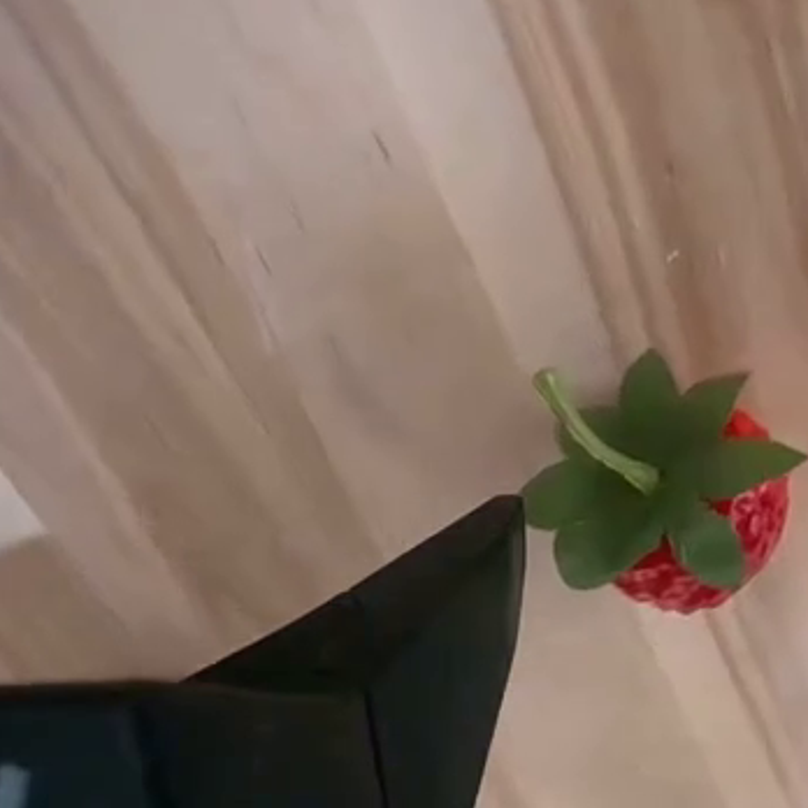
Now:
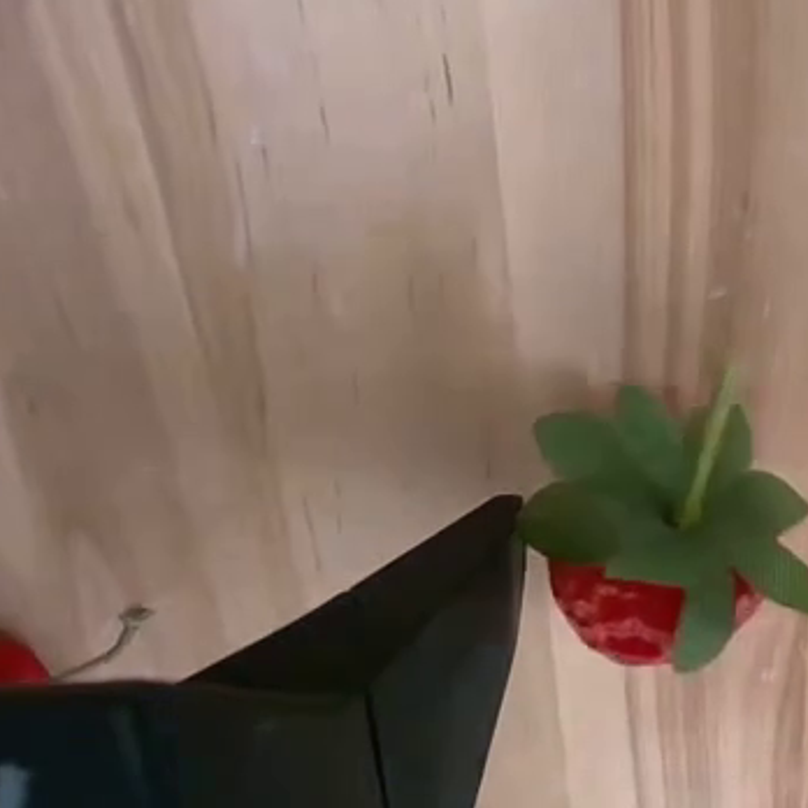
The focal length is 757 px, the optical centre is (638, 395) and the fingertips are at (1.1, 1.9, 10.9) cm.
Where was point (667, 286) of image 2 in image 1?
[626, 263]
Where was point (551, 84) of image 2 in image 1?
[468, 123]
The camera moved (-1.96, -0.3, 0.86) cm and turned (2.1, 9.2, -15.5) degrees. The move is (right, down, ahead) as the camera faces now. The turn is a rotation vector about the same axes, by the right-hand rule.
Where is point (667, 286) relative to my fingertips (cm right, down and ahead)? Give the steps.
Same point in image 1: (626, 263)
Lens distortion: small
Corrected for the turn = (626, 263) rotated by (-2.1, -9.2, 15.5) degrees = (537, 275)
Parallax in x = 537 - 667 = -130 px
Pixels from centre = 537 - 638 = -101 px
Depth = (focal length · move right - pixels from centre · move ahead) / parallax = (757 · (-1.96) - (-101) · 0.86) / (-130) = (-1483.72 - (-86.86)) / (-130) = -1396.86 / (-130) = 10.7 cm
Right of the camera = (x - centre x) · depth / focal length = (667 - 638) · 10.7 / 757 = 0.4 cm
Down from the camera = (y - centre y) · depth / focal length = (286 - 395) · 10.7 / 757 = -1.5 cm
From the fingertips = (right, down, depth) - fingertips = (0.4, -1.5, 10.7) - (1.1, 1.9, 10.9) = (-0.7, -3.4, -0.2) cm
If I closed now, would that point be between the fingertips? no
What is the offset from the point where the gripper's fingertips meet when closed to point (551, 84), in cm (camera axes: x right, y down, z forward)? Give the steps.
Same point in image 1: (468, 123)
Lens distortion: small
Corrected for the turn = (468, 123) rotated by (-2.1, -9.2, 15.5) degrees = (419, 90)
Parallax in x = 419 - 551 = -132 px
Pixels from centre = 419 - 638 = -219 px
Depth = (focal length · move right - pixels from centre · move ahead) / parallax = (757 · (-1.96) - (-219) · 0.86) / (-132) = (-1483.72 - (-188.34)) / (-132) = -1295.38 / (-132) = 9.8 cm
Right of the camera = (x - centre x) · depth / focal length = (551 - 638) · 9.8 / 757 = -1.1 cm
Down from the camera = (y - centre y) · depth / focal length = (84 - 395) · 9.8 / 757 = -4.0 cm
From the fingertips = (right, down, depth) - fingertips = (-1.1, -4.0, 9.8) - (1.1, 1.9, 10.9) = (-2.2, -5.9, -1.1) cm
If I closed now, would that point be between the fingertips? no
